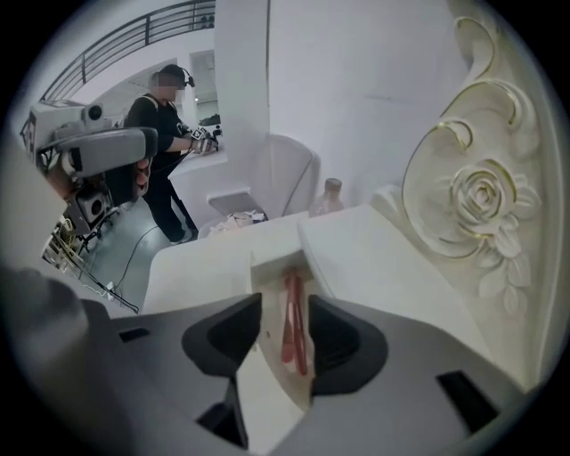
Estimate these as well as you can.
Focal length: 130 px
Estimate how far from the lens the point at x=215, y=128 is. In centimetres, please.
127.6 cm
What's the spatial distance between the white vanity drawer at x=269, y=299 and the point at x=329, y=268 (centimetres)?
9.8 cm
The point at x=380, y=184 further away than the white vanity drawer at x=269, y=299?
yes
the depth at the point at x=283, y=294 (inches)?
6.9 in
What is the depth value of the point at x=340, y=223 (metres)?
0.165 m
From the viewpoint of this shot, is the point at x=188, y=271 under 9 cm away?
no
